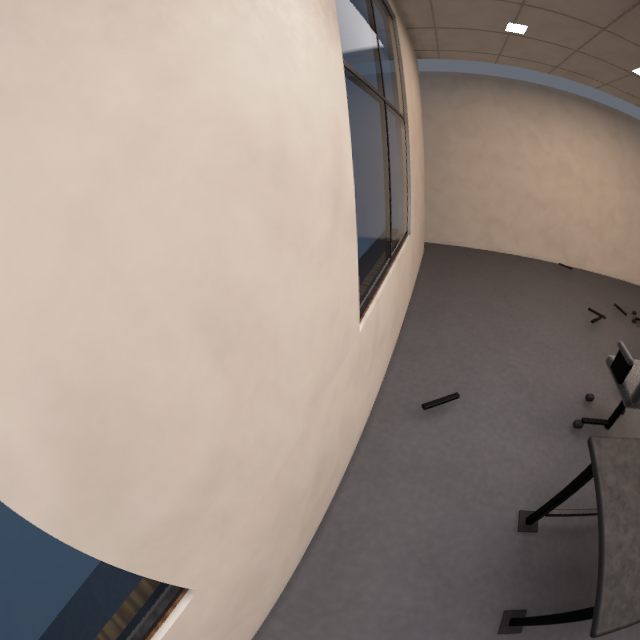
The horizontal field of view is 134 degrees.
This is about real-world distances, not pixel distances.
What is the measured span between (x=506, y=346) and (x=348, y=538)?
216.2cm

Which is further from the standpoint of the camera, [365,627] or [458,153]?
[458,153]

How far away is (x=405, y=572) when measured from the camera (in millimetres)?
886

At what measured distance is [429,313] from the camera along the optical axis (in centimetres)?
282.2

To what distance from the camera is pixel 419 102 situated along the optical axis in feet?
9.135

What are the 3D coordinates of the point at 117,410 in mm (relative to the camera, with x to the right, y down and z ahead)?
(-243, 109, 254)

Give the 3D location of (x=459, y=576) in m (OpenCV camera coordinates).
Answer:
(0.683, 1.256, 0.795)

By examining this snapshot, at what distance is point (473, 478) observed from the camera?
1261 mm

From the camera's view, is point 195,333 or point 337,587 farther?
point 337,587

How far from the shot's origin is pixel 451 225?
4.604 meters

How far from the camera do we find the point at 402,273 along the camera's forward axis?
7.264 ft

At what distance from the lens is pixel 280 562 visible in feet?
2.553

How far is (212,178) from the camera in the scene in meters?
0.338

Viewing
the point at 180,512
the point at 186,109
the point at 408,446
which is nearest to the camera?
the point at 186,109

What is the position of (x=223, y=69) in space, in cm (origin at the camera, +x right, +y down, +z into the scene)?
(-14.9, -38.8, 28.0)

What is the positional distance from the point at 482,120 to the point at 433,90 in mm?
1007

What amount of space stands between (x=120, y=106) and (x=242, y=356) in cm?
43.1

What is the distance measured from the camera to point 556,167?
3040 mm

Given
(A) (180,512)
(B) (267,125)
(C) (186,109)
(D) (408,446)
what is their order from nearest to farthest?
(C) (186,109), (A) (180,512), (B) (267,125), (D) (408,446)

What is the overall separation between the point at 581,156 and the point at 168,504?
6.313 m

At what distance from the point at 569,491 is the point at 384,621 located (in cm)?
101.2

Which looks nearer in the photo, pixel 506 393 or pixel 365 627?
pixel 365 627

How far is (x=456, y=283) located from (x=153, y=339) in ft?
12.284
